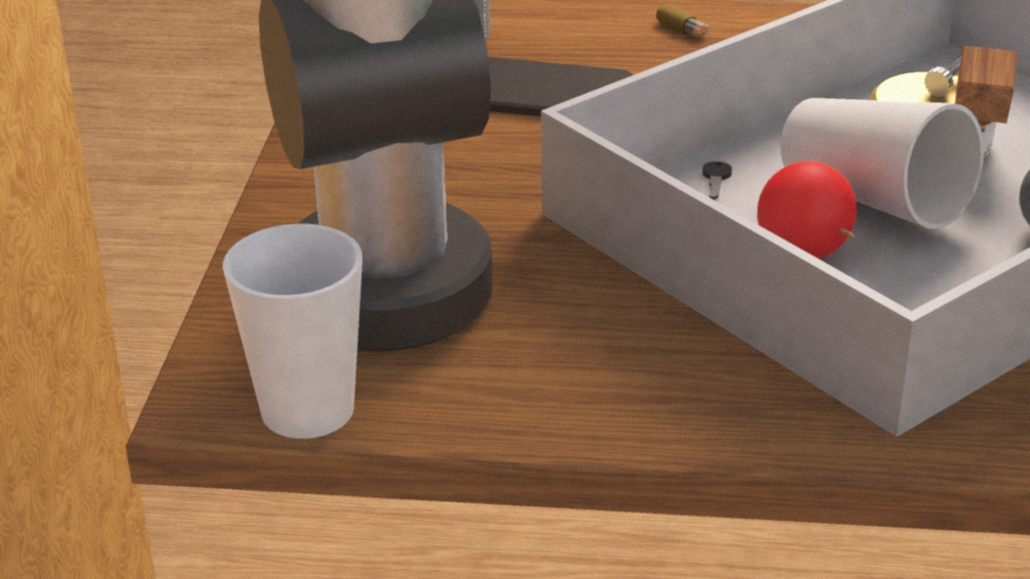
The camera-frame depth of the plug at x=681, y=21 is 1.338 meters.
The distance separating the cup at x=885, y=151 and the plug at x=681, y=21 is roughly 0.329 meters.
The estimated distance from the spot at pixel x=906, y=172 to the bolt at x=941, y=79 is 0.152 meters.
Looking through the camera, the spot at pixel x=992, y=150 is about 1.180 meters away.
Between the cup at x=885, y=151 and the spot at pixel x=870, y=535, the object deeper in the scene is the spot at pixel x=870, y=535.
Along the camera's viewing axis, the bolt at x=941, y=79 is 1.162 meters out.
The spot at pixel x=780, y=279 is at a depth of 0.957 meters.
